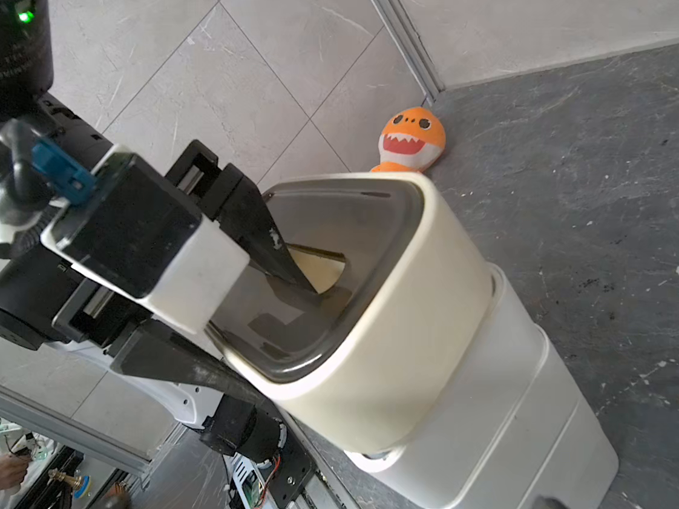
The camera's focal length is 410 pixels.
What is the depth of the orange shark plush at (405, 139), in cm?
74.5
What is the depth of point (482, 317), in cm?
20.0
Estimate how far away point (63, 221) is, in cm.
11.2
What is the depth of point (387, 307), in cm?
16.1
